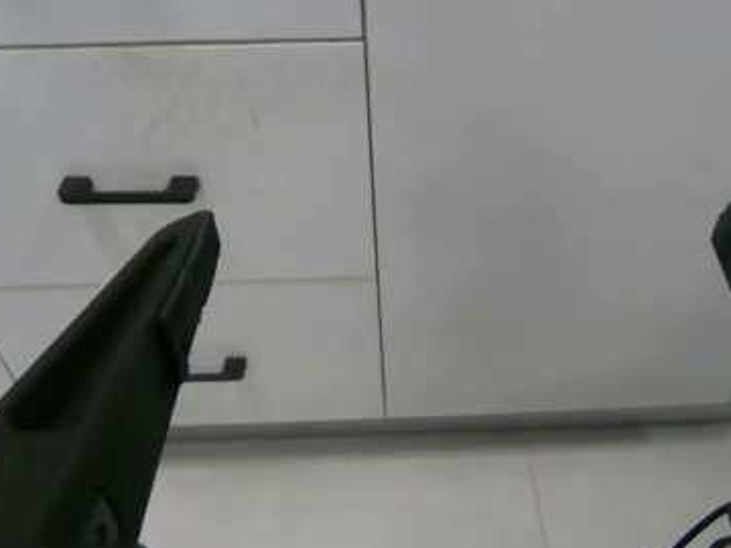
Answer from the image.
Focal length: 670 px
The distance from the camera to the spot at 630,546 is 0.72 meters.
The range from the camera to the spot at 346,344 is 0.65 meters.
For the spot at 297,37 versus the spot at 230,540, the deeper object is the spot at 230,540.
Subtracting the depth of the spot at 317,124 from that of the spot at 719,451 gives 0.29 meters.
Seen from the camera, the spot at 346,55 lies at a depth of 0.46 meters.
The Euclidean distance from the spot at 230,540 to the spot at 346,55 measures 0.55 meters.
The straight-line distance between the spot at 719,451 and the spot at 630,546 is 0.18 meters.
